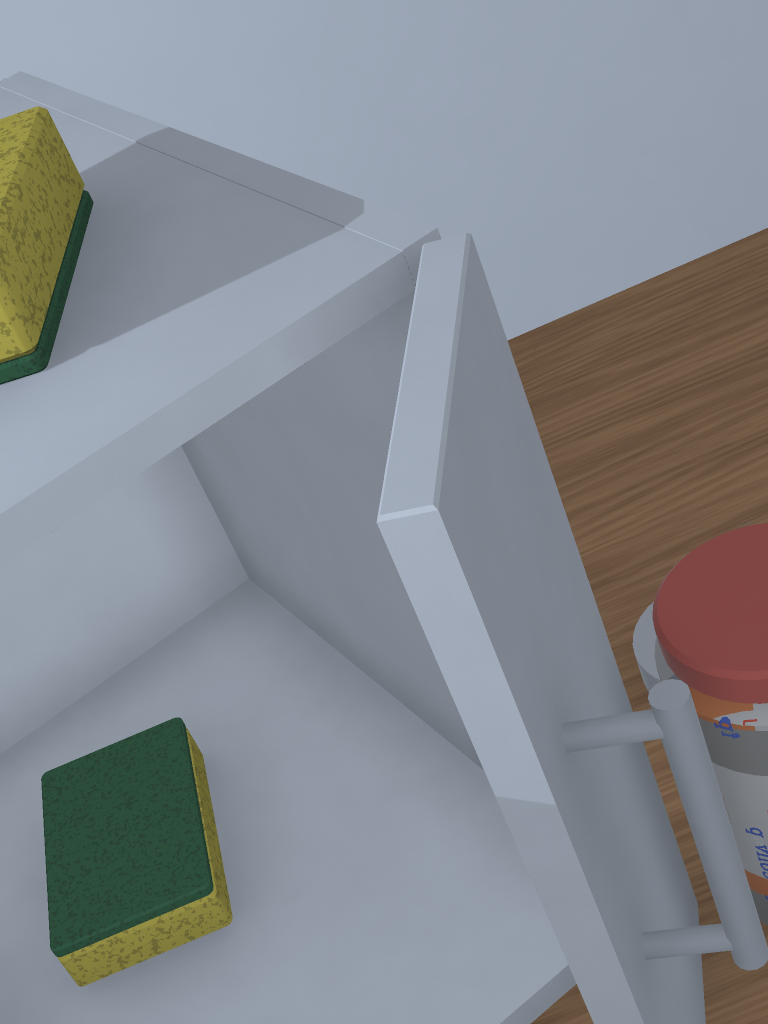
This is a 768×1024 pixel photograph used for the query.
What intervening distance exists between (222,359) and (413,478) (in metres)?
0.093

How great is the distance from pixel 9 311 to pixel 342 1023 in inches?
12.39

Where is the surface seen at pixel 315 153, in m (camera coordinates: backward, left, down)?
(-1.036, 0.046, -0.240)

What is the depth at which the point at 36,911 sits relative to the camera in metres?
0.695

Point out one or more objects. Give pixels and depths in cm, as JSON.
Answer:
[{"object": "sponge", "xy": [131, 853], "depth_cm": 66.3}]

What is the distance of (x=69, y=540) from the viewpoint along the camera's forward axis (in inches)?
30.25

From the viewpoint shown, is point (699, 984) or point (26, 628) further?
point (26, 628)

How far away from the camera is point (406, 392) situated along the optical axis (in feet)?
1.206

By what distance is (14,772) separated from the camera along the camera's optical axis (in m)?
0.776

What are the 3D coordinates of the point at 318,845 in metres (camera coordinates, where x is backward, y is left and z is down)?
(-0.670, 0.028, 0.145)

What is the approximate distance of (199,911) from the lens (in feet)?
2.102

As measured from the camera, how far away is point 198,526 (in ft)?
2.648

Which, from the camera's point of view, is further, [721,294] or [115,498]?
[721,294]

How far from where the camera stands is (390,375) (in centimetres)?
48.7

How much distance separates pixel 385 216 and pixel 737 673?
0.182 m

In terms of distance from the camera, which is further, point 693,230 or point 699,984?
point 693,230

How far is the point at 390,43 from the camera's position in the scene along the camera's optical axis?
1.009 metres

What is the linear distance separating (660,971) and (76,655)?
401 millimetres
